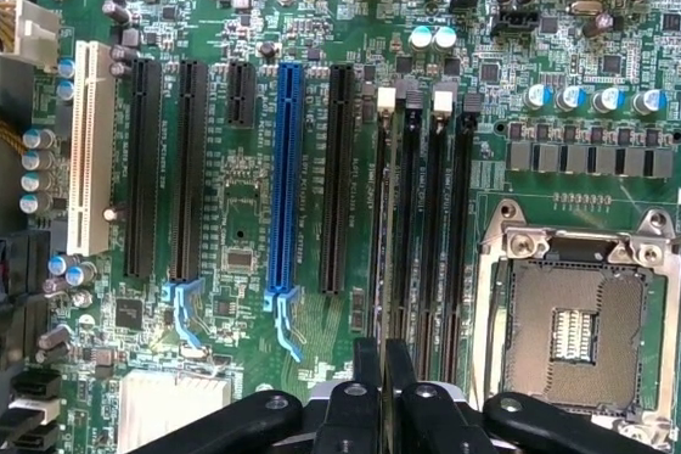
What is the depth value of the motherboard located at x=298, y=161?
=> 19.4 centimeters
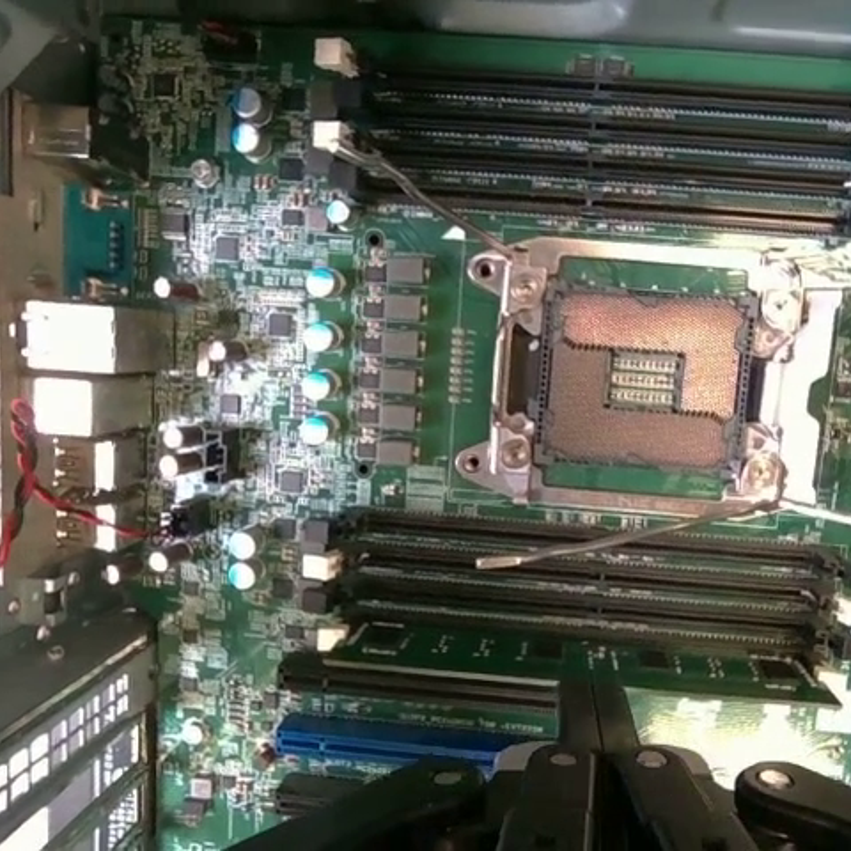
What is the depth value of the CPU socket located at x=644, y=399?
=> 20.1 centimeters
